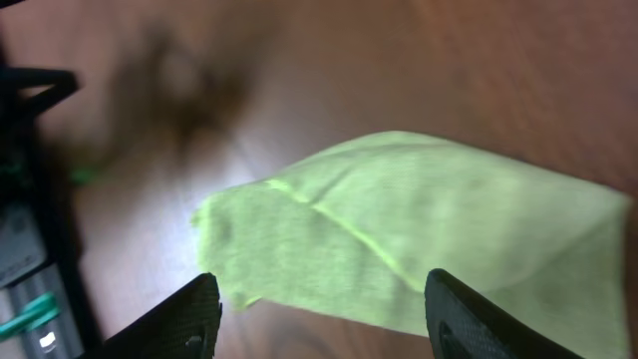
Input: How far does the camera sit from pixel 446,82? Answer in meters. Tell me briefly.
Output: Pixel 446,82 appears at a camera distance of 0.262 metres.
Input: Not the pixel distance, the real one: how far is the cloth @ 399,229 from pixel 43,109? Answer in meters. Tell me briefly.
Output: The vector from the cloth @ 399,229 to pixel 43,109 has a length of 0.261 metres.
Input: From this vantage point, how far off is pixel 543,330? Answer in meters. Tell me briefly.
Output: Pixel 543,330 lies at roughly 0.213 metres from the camera.
